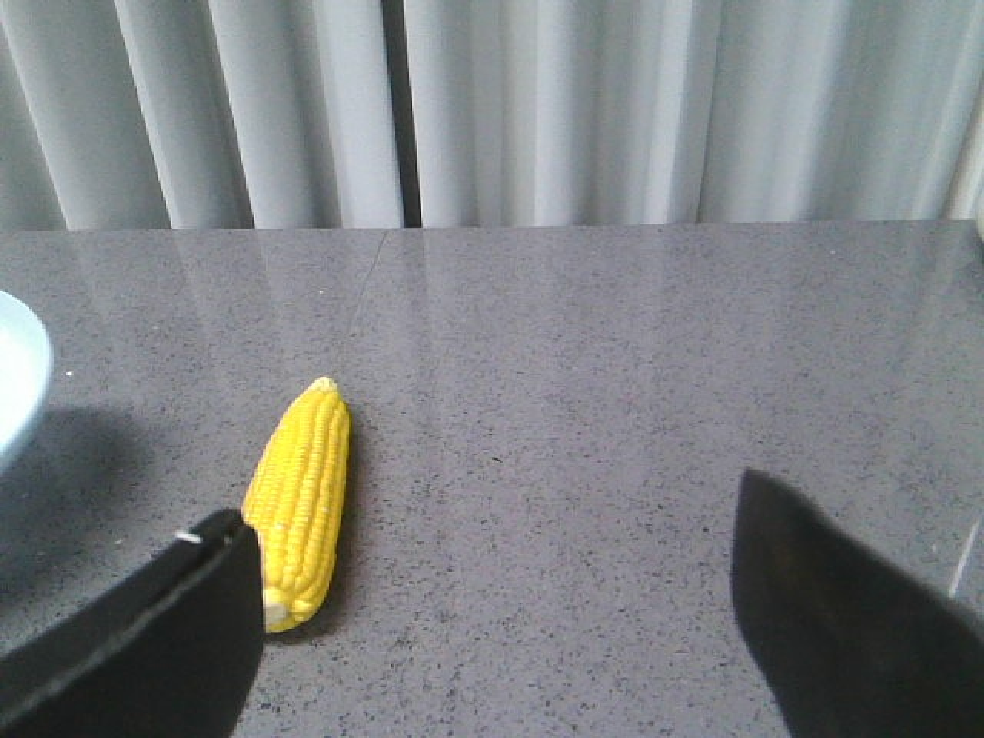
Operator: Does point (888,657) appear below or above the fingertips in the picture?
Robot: In the picture, point (888,657) is below the fingertips.
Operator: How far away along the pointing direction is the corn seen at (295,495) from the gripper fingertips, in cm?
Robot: About 22.3 centimeters, forward only.
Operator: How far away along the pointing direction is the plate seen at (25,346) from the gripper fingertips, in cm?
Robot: About 26.6 centimeters, forward only.
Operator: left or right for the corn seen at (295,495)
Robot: From what I can see, left.
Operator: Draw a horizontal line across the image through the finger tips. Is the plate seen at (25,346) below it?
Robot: No.
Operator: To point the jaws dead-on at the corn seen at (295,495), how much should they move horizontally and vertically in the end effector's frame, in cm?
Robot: It's 9.8 centimeters left and 12.5 centimeters down.
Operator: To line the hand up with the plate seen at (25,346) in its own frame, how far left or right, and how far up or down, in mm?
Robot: Move 241 millimeters left and 64 millimeters down.
